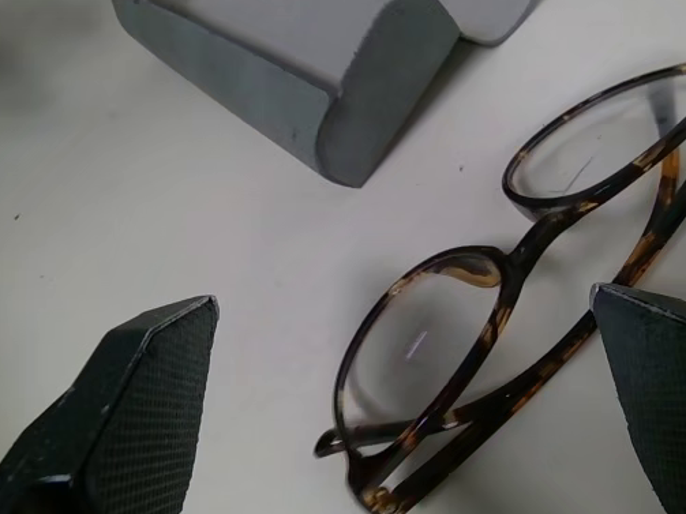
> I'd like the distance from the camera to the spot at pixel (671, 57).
14.1 centimeters.
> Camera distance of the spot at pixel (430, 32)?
15.2 centimeters.
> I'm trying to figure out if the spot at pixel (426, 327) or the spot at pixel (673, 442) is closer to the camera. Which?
The spot at pixel (673, 442).
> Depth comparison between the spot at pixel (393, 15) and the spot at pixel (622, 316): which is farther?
The spot at pixel (393, 15).
